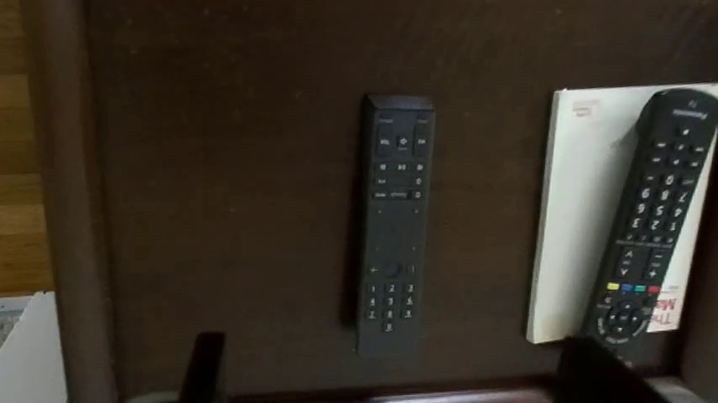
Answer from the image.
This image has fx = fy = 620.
Q: From the camera's view, to catch the dark grey remote at [398, 115] before it topples sideways into the black remote at [681, 113], put the support on its left or right side?
A: right
Q: Shifting the black remote at [681, 113] which way, left or right in the camera view, would widen the horizontal gap between it and the dark grey remote at [398, 115]?
A: right
